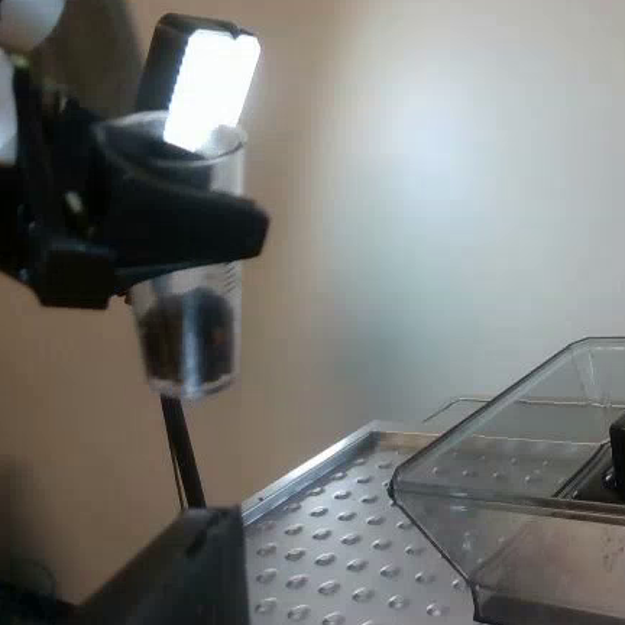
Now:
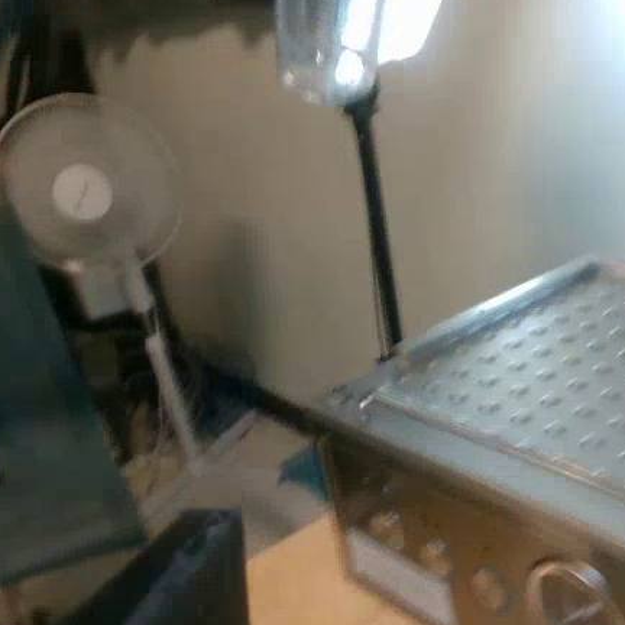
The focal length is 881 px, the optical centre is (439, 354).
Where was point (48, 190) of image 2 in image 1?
out of view
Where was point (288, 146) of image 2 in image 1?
[74, 340]
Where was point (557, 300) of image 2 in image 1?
[338, 476]
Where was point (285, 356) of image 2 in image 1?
[88, 562]
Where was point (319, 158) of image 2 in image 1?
[108, 349]
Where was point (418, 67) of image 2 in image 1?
hidden
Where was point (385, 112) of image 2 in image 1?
hidden
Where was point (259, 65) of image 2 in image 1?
hidden
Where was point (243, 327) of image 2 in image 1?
[38, 537]
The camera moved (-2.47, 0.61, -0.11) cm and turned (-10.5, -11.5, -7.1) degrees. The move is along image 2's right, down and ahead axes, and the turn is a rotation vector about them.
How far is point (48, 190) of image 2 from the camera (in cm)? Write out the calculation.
Match in image 1: out of view, so can't triangulate
Depth by eye ~ 228.0 cm
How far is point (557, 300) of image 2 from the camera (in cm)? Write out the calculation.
Match in image 1: (338, 476)
Lens distortion: small
Corrected for the turn = (338, 476) rotated by (10.5, 11.5, 7.1) degrees = (511, 311)
Disparity in x = 511 - 557 = -46 px
Pixels from centre = 511 - 439 = 72 px
Depth = (focal length * move right - pixels from centre * move ahead) / disparity = (881 * (-2.47) - 72 * (-0.11)) / (-46) = (-2176.07 - (-7.92)) / (-46) = -2168.15 / (-46) = 47.1 cm
